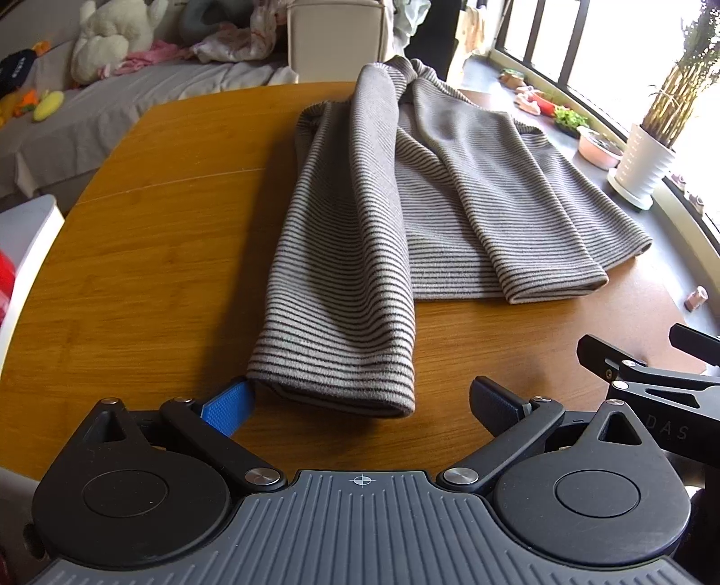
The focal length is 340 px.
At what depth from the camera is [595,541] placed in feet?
0.114

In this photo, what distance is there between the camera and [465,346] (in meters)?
0.186

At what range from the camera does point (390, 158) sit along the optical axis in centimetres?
24.2

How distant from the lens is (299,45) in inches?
26.27

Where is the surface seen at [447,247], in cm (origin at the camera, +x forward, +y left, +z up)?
(22.0, -5.8, 3.4)

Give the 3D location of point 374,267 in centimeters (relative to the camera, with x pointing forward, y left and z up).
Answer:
(15.6, -0.6, 1.4)

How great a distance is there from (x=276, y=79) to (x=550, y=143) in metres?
0.698

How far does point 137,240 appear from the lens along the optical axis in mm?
223

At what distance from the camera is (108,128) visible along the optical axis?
0.719m

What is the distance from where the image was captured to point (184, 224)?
0.772 ft

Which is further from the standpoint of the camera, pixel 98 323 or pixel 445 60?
pixel 445 60

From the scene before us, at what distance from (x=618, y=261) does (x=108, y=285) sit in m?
0.409

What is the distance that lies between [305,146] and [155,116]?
30.0cm

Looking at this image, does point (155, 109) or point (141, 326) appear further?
point (155, 109)

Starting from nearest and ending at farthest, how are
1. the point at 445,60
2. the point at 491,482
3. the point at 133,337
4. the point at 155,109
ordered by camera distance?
1. the point at 491,482
2. the point at 133,337
3. the point at 155,109
4. the point at 445,60

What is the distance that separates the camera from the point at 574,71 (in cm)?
192.4

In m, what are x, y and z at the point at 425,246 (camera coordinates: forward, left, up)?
(0.218, -0.043, 0.033)

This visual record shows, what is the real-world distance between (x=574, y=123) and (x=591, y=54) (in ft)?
2.678

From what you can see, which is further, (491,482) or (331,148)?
(331,148)

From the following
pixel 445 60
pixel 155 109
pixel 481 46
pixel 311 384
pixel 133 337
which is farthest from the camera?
pixel 481 46

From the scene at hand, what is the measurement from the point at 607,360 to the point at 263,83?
92.4 centimetres

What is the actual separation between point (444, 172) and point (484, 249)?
0.086m

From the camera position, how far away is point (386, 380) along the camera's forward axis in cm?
13.1
